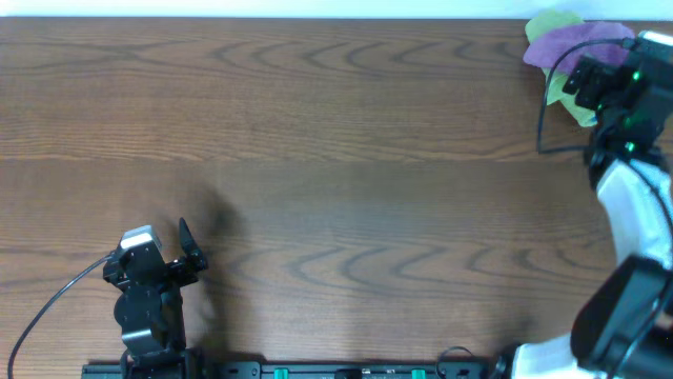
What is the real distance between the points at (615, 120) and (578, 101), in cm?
10.9
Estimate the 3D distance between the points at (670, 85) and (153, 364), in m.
0.731
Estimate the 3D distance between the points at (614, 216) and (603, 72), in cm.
26.0
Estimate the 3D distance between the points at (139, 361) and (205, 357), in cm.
11.3
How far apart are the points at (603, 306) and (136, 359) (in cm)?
54.0
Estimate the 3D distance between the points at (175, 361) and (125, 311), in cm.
10.7
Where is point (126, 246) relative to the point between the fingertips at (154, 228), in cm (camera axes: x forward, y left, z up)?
-1.1, 3.9, -2.7
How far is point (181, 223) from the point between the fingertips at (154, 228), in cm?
5.1
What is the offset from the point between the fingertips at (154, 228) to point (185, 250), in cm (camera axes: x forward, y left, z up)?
-5.4, -6.8, -2.7
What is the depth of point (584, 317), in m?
0.490
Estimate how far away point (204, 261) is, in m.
0.741
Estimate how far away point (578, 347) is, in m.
0.479
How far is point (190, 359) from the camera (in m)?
0.635
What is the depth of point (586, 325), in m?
0.479
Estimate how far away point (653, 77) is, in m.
0.578
